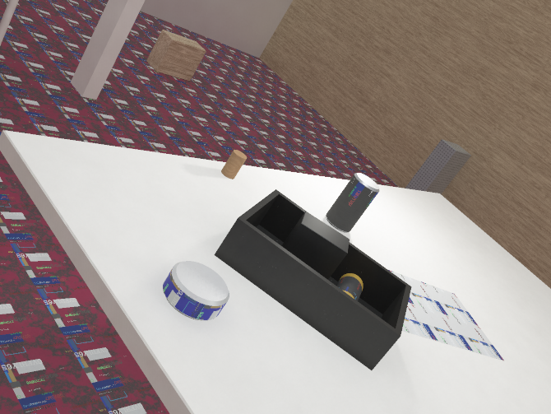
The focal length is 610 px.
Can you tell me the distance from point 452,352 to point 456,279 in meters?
0.39

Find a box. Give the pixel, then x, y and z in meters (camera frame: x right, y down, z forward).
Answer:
[317, 244], at (0.068, 0.062, 0.996)

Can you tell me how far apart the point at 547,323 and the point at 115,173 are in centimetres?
121.5

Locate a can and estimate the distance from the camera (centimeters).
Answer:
(196,290), 77.9 centimeters

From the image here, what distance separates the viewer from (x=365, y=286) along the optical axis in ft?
3.58

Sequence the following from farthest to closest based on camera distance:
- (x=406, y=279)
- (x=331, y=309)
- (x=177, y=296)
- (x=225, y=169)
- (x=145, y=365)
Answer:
(x=406, y=279)
(x=225, y=169)
(x=331, y=309)
(x=177, y=296)
(x=145, y=365)

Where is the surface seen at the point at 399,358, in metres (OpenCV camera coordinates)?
(0.205, 0.251, 1.000)

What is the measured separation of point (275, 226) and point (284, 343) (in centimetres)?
30.4

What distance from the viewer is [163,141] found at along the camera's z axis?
283.3 centimetres

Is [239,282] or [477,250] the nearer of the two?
[239,282]

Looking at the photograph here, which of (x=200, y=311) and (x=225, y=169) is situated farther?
(x=225, y=169)

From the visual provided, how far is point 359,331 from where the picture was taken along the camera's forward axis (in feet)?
2.99

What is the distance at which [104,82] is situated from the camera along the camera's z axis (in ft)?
9.08

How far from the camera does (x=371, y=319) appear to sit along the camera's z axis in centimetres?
90.1

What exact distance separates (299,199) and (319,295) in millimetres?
464

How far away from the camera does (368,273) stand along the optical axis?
108.5 centimetres

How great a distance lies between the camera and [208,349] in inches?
29.70

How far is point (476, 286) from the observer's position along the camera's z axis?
1.53m

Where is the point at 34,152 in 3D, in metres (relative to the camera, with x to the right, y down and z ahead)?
(-0.356, -0.080, 0.913)

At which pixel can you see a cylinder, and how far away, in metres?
(233, 164), 1.220 metres
